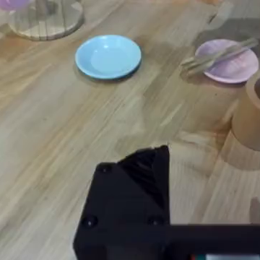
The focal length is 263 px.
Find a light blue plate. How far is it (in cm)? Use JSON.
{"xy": [108, 55], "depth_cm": 33.3}
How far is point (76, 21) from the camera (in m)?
0.364
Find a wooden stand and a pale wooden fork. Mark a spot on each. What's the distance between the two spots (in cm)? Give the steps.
Wooden stand: at (45, 17), depth ≈ 36.4 cm
Pale wooden fork: at (219, 53), depth ≈ 32.4 cm
Difference across the image ≈ 24.0 cm
Depth difference = 36.4 - 32.4 = 4.0 cm
Total distance = sqrt(difference across the image^2 + depth difference^2) = sqrt(24.0^2 + 4.0^2) = 24.3 cm
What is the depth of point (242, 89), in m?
0.317
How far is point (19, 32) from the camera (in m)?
0.345
